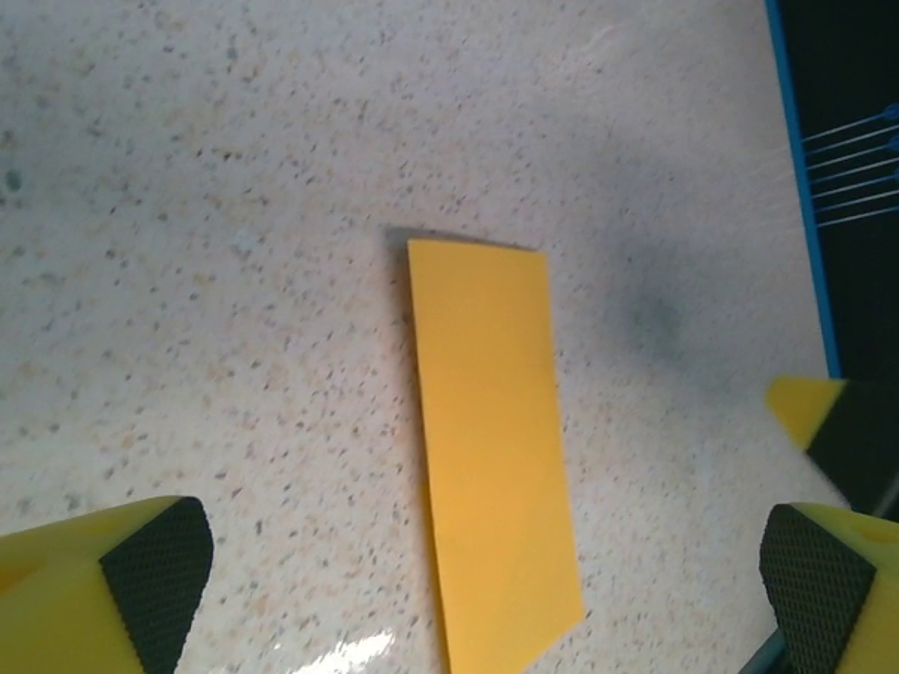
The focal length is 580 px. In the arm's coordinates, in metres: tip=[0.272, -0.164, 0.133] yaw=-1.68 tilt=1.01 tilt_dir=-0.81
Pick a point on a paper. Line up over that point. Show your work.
Paper: at (509, 576)
Where the gripper would land: (203, 489)
Offset right in the image ≈ 0.140 m
Offset up in the image ≈ -0.043 m
Image right, in the arm's axes = (cos(yaw), sin(yaw)) = (cos(-1.68), sin(-1.68)) = (-0.109, -0.994)
Image up, in the arm's axes = (-sin(yaw), cos(yaw)) = (0.994, -0.109)
Move = offset right × image right + offset up × image up = 0.140 × (-0.109, -0.994) + (-0.043) × (0.994, -0.109) = (-0.058, -0.134) m
New position = tip + move = (0.272, -0.164) + (-0.058, -0.134) = (0.214, -0.298) m
Length of the move = √((-0.058)² + (-0.134)²) = 0.146 m
Lined up to begin with (within 0.02 m)? 0.146 ≥ 0.02, so no
